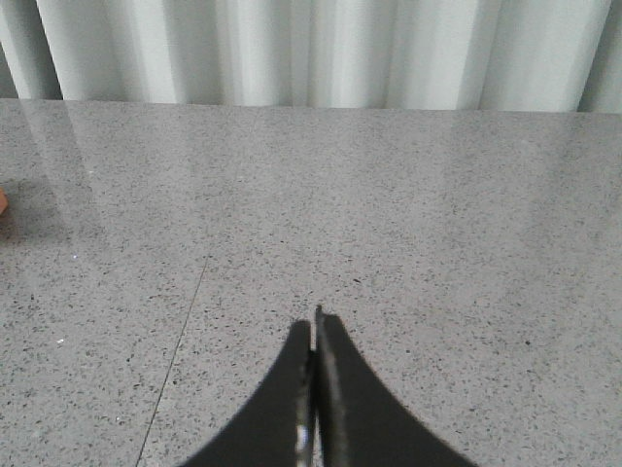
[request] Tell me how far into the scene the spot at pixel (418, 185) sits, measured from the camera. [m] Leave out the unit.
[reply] 0.499
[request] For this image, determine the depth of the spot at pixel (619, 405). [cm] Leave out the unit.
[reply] 29.0
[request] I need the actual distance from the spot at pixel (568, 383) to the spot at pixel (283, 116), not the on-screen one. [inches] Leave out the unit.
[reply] 18.2
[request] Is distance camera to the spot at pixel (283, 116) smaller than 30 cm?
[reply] no
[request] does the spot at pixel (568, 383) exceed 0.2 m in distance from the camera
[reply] yes
